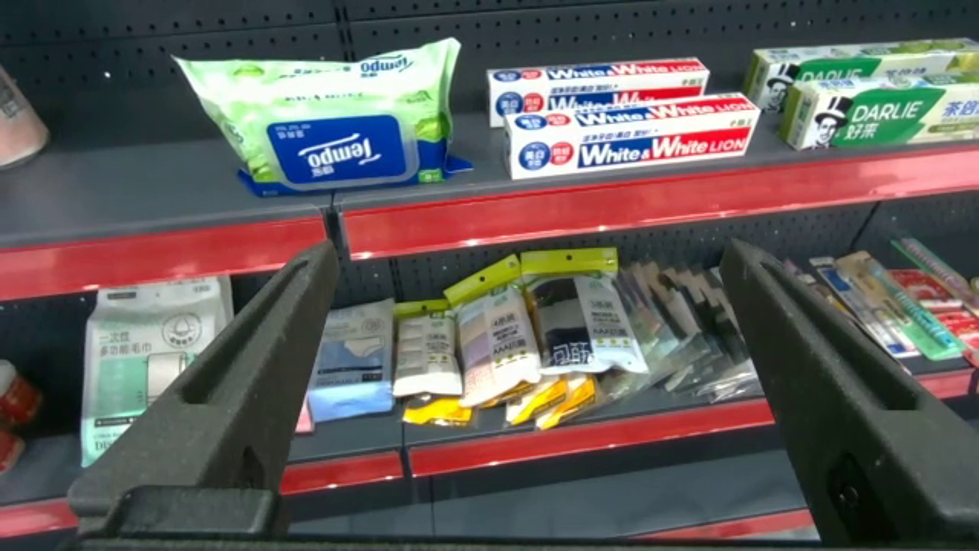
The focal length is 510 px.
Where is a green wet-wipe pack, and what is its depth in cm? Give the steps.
Pixel: (329, 115)
Edges: (218, 126), (450, 111)
Span in the image = sqrt((450 - 218)^2 + (126 - 111)^2) = 232 px
Physical span ≈ 17.0 cm
Depth = focal length * physical span / span in the image = 510 * 17.0 / 232 = 37.4 cm
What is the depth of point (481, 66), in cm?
60.9
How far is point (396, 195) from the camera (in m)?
0.407
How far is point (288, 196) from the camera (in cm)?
42.0
